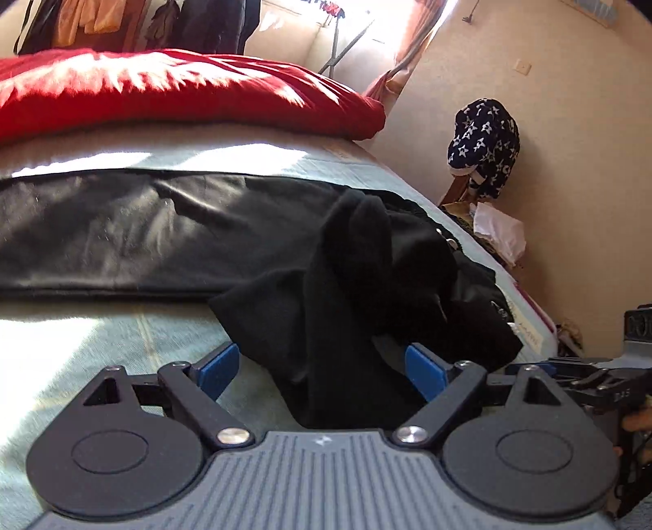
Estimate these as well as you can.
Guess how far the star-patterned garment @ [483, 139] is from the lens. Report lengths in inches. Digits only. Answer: 40.6
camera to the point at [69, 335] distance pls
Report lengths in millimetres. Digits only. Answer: 161
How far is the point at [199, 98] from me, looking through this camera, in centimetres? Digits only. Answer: 47.2
